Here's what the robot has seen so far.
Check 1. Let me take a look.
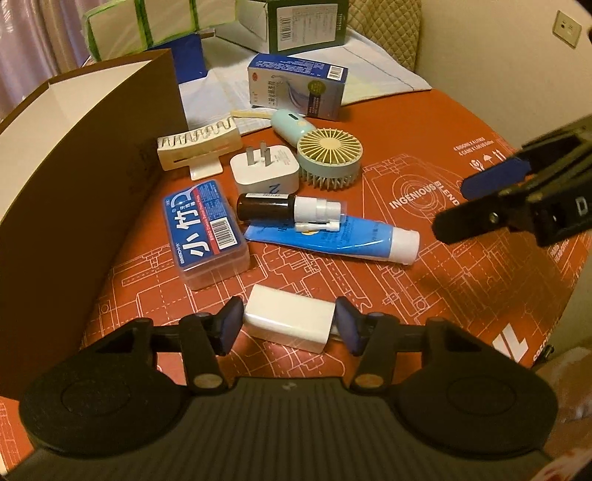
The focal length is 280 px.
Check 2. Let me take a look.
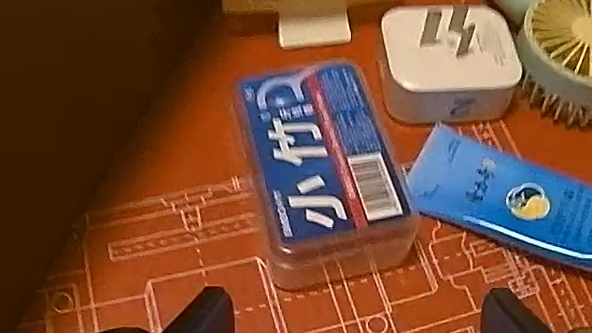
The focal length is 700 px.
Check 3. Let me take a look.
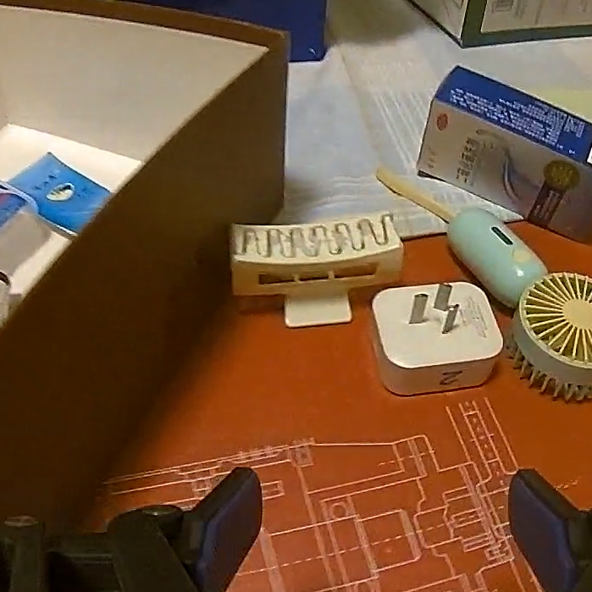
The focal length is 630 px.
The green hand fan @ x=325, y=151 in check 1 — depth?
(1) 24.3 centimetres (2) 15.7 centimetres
1

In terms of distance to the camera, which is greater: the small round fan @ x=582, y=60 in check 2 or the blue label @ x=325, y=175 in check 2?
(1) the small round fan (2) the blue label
1

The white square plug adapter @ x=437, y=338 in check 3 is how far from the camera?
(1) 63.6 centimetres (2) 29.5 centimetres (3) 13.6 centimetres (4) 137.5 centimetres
2

